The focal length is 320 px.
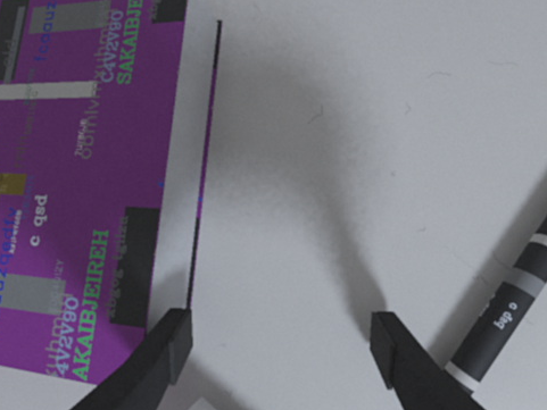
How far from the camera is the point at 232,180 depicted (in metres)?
0.14

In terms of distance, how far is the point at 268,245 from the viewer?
5.11 inches

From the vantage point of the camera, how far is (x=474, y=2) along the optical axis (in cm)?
12.7

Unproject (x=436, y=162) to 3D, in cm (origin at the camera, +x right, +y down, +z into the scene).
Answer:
(6.2, -1.6, 12.1)

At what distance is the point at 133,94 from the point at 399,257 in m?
0.11

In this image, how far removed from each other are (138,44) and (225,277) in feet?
0.31

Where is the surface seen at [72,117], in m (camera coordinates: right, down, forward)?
(-0.075, -0.033, 0.120)

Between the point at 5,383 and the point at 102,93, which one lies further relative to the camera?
the point at 5,383

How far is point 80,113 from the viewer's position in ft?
0.39

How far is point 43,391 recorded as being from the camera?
14.2 cm

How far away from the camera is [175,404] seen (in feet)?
0.42

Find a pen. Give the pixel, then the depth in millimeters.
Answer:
(511, 300), 101 millimeters

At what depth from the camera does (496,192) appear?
4.53 inches

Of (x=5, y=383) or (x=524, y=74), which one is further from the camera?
(x=5, y=383)

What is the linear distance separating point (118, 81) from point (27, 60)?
0.04 meters

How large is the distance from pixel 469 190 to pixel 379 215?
0.03m

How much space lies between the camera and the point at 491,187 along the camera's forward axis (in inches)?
4.55
